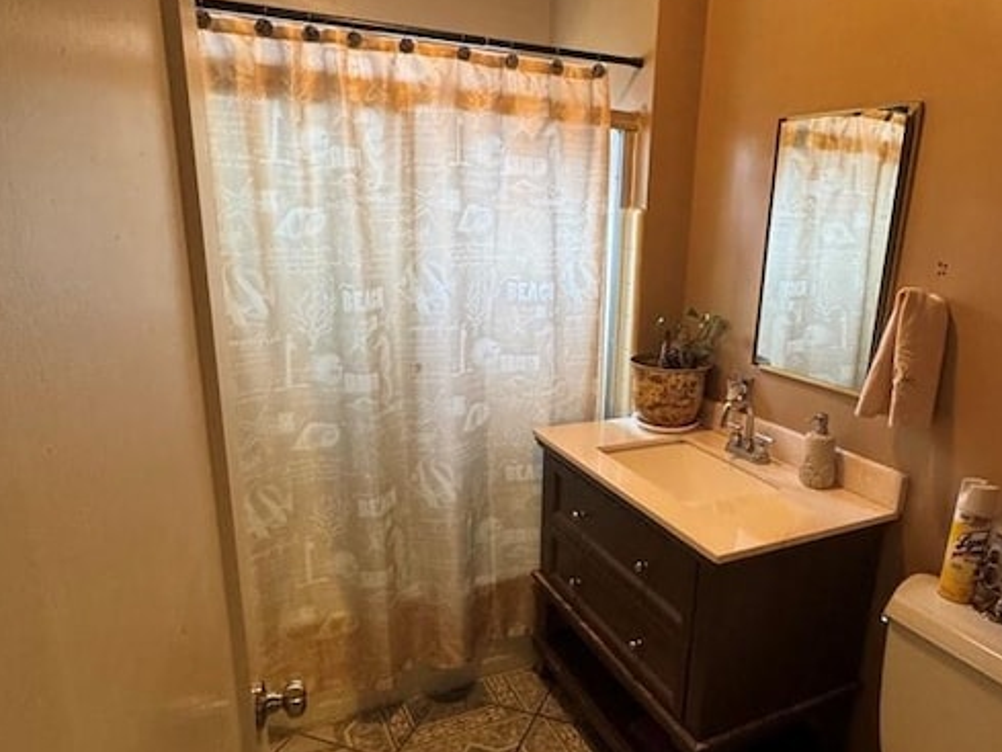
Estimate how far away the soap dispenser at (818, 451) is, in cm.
177.0
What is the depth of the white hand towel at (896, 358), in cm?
150.6
